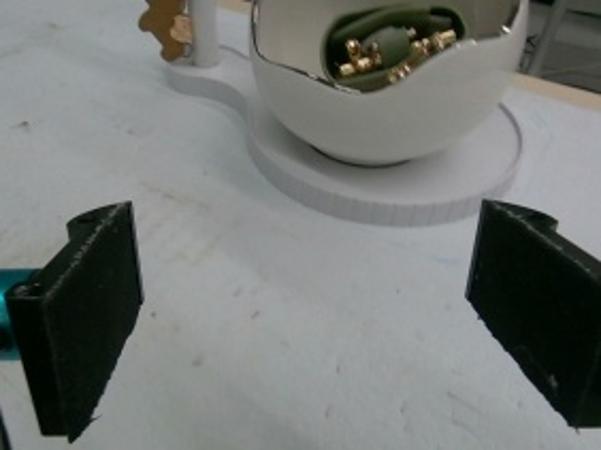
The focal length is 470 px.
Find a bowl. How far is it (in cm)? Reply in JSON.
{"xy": [382, 124], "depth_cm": 20.8}
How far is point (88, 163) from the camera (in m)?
0.278
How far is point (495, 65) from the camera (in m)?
0.196
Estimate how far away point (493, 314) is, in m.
0.100
